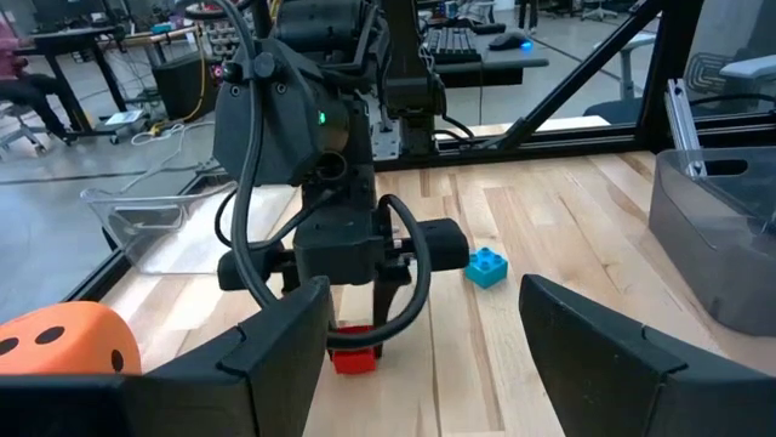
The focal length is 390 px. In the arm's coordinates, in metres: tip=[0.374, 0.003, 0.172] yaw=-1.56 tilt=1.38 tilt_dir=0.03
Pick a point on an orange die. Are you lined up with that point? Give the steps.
Orange die: at (70, 339)
Going straight down, the gripper lands: below the image
Error right in the image ≈ -0.244 m
Error up in the image ≈ 0.102 m
Image right, in the arm's axes = (cos(yaw), sin(yaw)) = (cos(-1.56), sin(-1.56)) = (0.011, -1.000)
Image up, in the arm's axes = (-sin(yaw), cos(yaw)) = (1.000, 0.011)
Move = error right · image right + error up · image up = -0.244 · (0.011, -1.000) + 0.102 · (1.000, 0.011) = (0.099, 0.245) m
Target = tip + move = (0.374, 0.003) + (0.099, 0.245) = (0.473, 0.248) m
Length of the move = √(0.099² + 0.245²) = 0.264 m
Lined up (within 0.02 m)? 0.264 ≥ 0.02, so no
